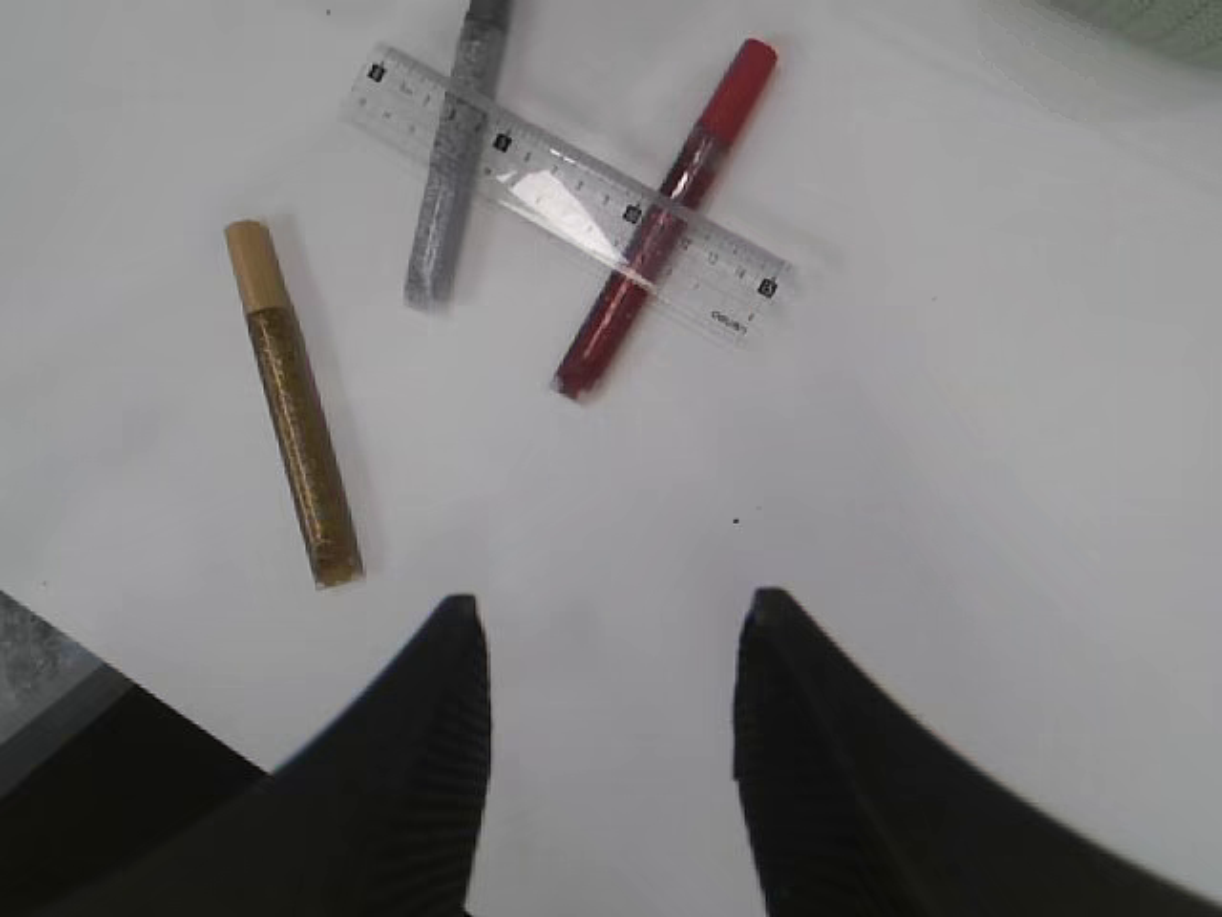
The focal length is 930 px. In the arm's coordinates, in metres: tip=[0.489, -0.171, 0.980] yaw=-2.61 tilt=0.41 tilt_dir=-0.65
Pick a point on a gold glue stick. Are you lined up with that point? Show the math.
Gold glue stick: at (294, 405)
Where the gripper would land: (689, 469)
Gap right in the picture: about -0.134 m
Gap up in the picture: about 0.021 m
Picture right, in the arm's axes = (cos(yaw), sin(yaw)) = (cos(-2.61), sin(-2.61)) = (-0.862, -0.507)
Picture up, in the arm's axes = (-sin(yaw), cos(yaw)) = (0.507, -0.862)
Move = gap right * picture right + gap up * picture up = -0.134 * (-0.862, -0.507) + 0.021 * (0.507, -0.862) = (0.126, 0.050) m
Target = tip + move = (0.489, -0.171) + (0.126, 0.050) = (0.615, -0.121) m
Distance to move = sqrt(0.126^2 + 0.050^2) = 0.136 m
Lined up (within 0.02 m)? 0.136 >= 0.02, so no
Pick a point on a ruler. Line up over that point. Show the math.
Ruler: at (718, 285)
Where the gripper would land: (689, 469)
Gap right in the picture: about 0.010 m
Gap up in the picture: about 0.060 m
Picture right, in the arm's axes = (cos(yaw), sin(yaw)) = (cos(-2.61), sin(-2.61)) = (-0.862, -0.507)
Picture up, in the arm's axes = (-sin(yaw), cos(yaw)) = (0.507, -0.862)
Move = gap right * picture right + gap up * picture up = 0.010 * (-0.862, -0.507) + 0.060 * (0.507, -0.862) = (0.022, -0.057) m
Target = tip + move = (0.489, -0.171) + (0.022, -0.057) = (0.511, -0.228) m
Distance to move = sqrt(0.022^2 + (-0.057)^2) = 0.061 m
Already lined up (within 0.02 m)? 0.061 >= 0.02, so no
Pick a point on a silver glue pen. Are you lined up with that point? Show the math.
Silver glue pen: at (482, 42)
Where the gripper would land: (689, 469)
Gap right in the picture: about -0.070 m
Gap up in the picture: about 0.142 m
Picture right, in the arm's axes = (cos(yaw), sin(yaw)) = (cos(-2.61), sin(-2.61)) = (-0.862, -0.507)
Picture up, in the arm's axes = (-sin(yaw), cos(yaw)) = (0.507, -0.862)
Move = gap right * picture right + gap up * picture up = -0.070 * (-0.862, -0.507) + 0.142 * (0.507, -0.862) = (0.132, -0.087) m
Target = tip + move = (0.489, -0.171) + (0.132, -0.087) = (0.621, -0.258) m
Distance to move = sqrt(0.132^2 + (-0.087)^2) = 0.158 m
Lined up (within 0.02 m)? 0.158 >= 0.02, so no
